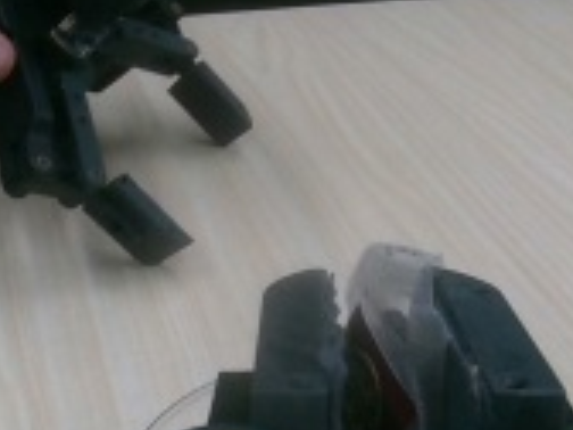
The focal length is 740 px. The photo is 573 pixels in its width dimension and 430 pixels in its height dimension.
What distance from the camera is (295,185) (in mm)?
360

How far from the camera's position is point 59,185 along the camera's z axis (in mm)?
278

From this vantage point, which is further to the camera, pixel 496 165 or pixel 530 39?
pixel 530 39

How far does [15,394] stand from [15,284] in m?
0.054

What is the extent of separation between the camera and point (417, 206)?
0.353 m

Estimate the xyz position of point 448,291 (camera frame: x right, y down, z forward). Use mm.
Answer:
(21, 10, 96)

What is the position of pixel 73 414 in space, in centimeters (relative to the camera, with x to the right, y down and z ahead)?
(-7.3, 6.9, 25.1)

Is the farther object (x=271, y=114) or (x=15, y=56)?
(x=271, y=114)

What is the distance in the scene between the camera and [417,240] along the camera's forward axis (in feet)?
1.095

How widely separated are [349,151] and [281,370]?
31.0 centimetres

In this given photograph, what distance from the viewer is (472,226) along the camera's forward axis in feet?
1.133

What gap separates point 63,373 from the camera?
264 mm

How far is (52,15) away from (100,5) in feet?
0.070

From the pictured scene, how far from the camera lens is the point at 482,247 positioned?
33.4 cm

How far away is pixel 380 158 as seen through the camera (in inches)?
15.08

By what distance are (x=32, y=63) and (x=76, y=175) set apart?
0.045 m

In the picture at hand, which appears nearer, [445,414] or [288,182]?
[445,414]

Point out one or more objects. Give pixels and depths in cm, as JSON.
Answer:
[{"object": "small wrapped candy", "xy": [387, 366], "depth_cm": 9.3}]
